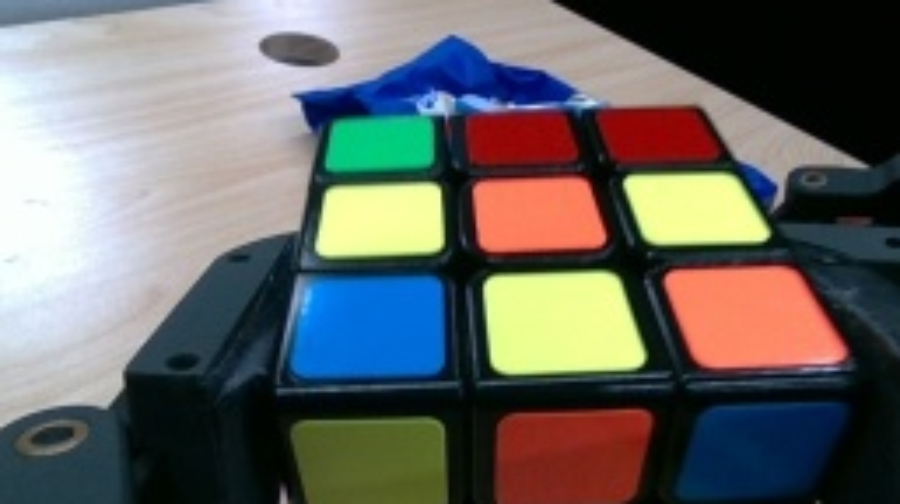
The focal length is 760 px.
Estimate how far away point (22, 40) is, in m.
0.418
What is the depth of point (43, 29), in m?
0.433
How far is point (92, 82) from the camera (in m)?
0.397
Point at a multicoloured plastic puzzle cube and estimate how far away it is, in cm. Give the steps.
Location: (569, 365)
Edges: (277, 401), (851, 379)
Size in the image = sqrt((851 - 277)**2 + (401 - 379)**2) = 574 px
Physical size ~ 5.0 cm
Distance from the camera = focal length * physical size / size in the image = 760 * 5.0 / 574 = 6.6 cm
